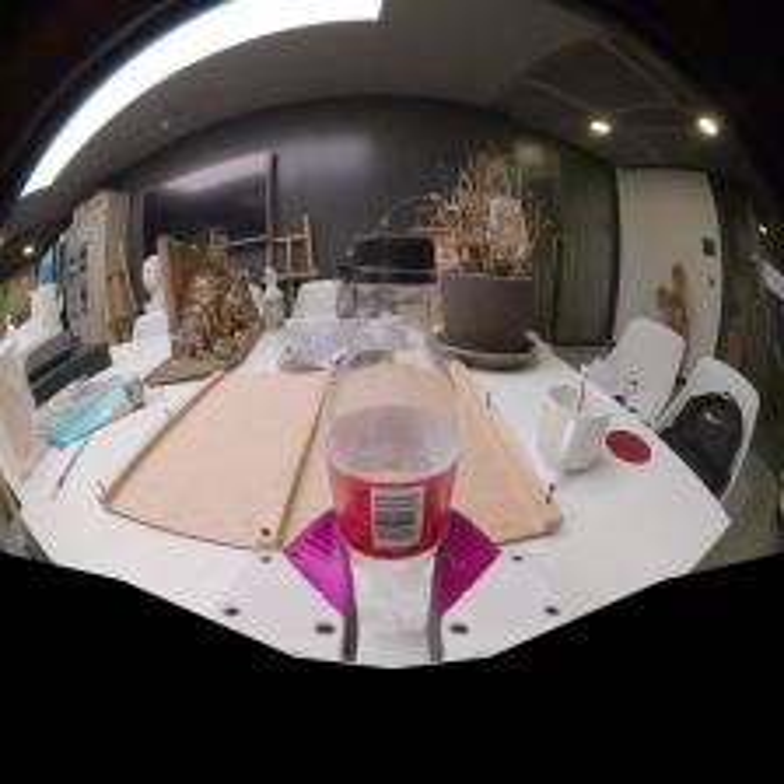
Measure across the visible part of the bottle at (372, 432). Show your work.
Physical size ≈ 4.3 cm
Opposite edges: (323, 432), (460, 432)
Apparent size = 460 - 323 = 137 px
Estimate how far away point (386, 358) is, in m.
0.087
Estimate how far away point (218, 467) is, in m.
0.345
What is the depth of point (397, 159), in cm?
209.9
